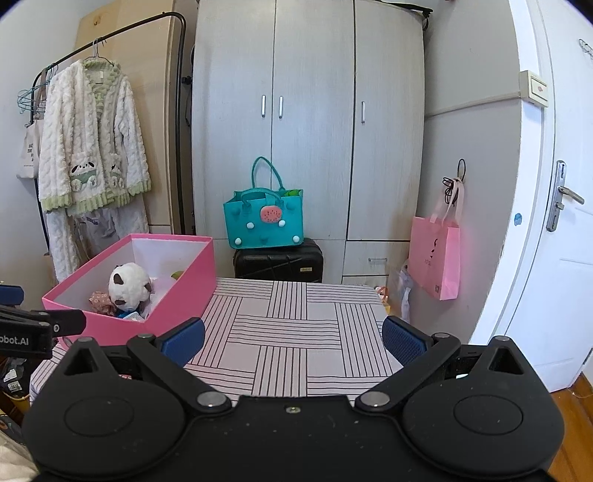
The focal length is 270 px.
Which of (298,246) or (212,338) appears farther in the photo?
(298,246)

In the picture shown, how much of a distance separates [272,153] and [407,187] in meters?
0.64

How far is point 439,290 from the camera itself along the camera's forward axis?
0.87m

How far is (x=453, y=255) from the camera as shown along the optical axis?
824 millimetres

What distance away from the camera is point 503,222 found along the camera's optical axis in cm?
61.4

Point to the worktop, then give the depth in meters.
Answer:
[297, 334], 0.444 meters

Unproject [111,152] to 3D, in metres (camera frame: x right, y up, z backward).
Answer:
(-0.770, 0.447, -0.926)

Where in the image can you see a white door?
(560,231)

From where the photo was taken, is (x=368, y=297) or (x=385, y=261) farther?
(x=385, y=261)

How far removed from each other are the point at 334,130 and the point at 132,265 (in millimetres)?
976

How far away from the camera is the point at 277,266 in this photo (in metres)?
1.06

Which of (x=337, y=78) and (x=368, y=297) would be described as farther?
(x=337, y=78)

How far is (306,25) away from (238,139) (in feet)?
2.00

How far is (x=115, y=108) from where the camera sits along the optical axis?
0.89 meters

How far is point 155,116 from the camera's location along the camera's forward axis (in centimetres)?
109.1

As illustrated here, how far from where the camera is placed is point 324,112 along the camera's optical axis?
1.05 metres

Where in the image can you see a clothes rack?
(134, 25)

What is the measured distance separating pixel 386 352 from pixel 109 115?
50.40 inches

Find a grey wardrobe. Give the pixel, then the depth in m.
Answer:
(311, 148), 1.110 m

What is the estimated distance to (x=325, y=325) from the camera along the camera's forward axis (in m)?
0.47

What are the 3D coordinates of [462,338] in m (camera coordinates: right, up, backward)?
(0.587, -0.276, -0.798)
